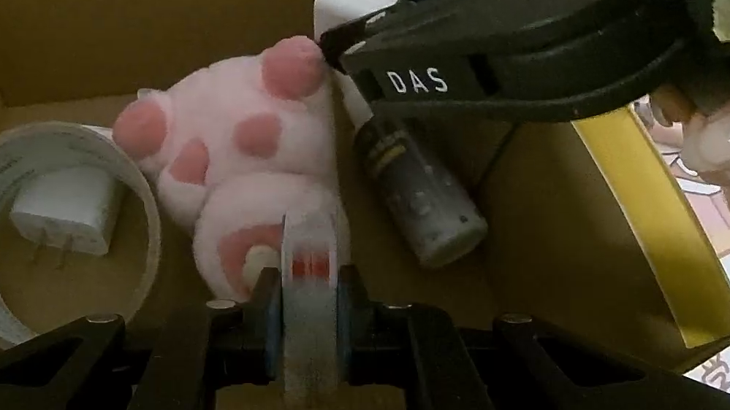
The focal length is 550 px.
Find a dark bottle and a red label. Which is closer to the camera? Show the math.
Dark bottle: pixel (419, 200), depth ≈ 22.8 cm
Red label: pixel (308, 287), depth ≈ 12.3 cm
Depths: 12.3 < 22.8
Closer to the camera: red label
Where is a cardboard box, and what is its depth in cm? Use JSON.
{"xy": [138, 10], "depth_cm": 23.7}
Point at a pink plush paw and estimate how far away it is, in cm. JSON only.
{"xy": [233, 149], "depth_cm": 18.5}
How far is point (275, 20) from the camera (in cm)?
25.9
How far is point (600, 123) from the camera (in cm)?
15.8
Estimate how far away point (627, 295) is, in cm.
14.5
